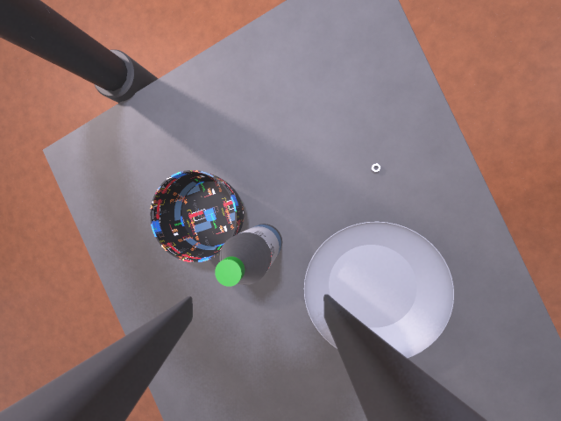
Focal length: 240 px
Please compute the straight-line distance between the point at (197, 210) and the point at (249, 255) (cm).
About 21 cm
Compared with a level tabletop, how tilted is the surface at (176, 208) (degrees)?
About 75 degrees
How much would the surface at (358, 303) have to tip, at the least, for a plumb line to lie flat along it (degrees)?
About 90 degrees
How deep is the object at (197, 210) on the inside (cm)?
About 7 cm
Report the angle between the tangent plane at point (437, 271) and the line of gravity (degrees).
About 54 degrees
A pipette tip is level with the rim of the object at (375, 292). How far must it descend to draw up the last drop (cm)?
About 3 cm
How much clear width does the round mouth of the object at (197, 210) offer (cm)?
About 14 cm
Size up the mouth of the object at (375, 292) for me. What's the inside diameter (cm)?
About 23 cm
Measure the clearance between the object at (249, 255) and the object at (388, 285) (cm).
About 5 cm
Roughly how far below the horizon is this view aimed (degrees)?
About 81 degrees
